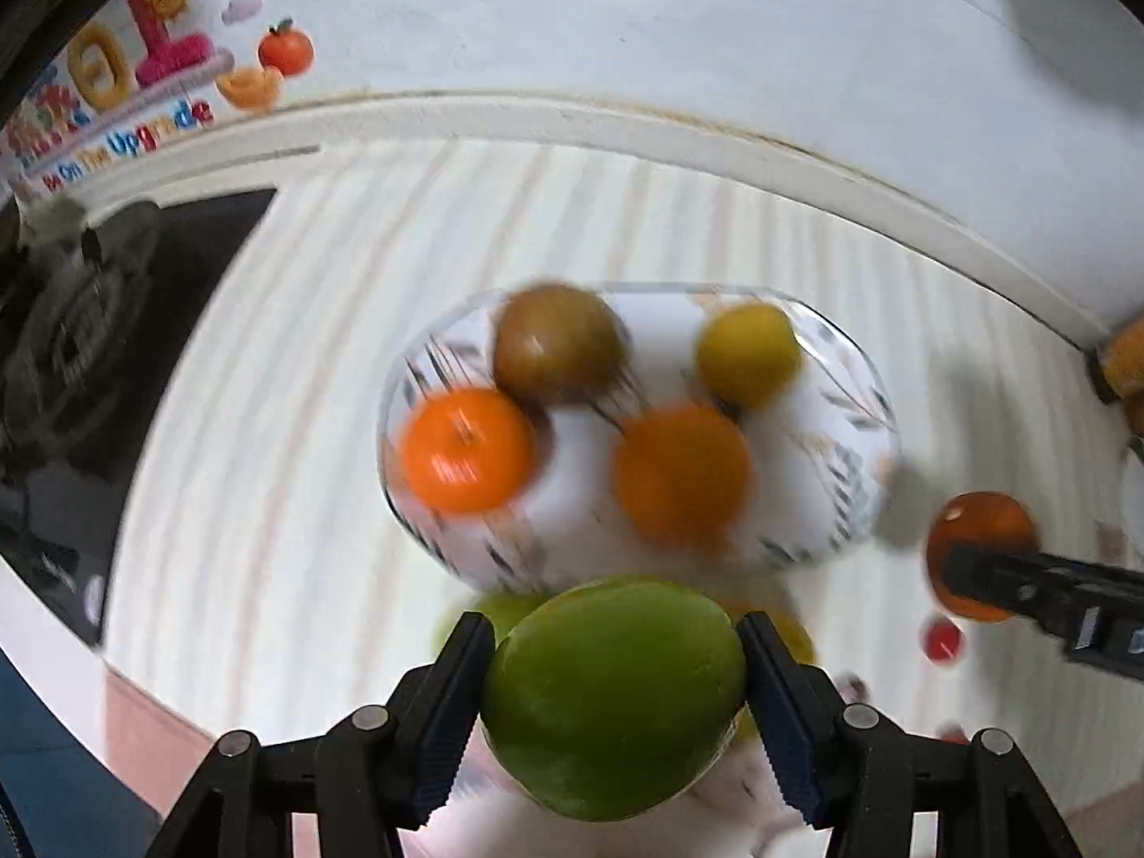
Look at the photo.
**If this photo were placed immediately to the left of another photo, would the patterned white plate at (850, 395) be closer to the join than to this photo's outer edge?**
yes

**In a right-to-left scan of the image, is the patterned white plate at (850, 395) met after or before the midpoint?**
before

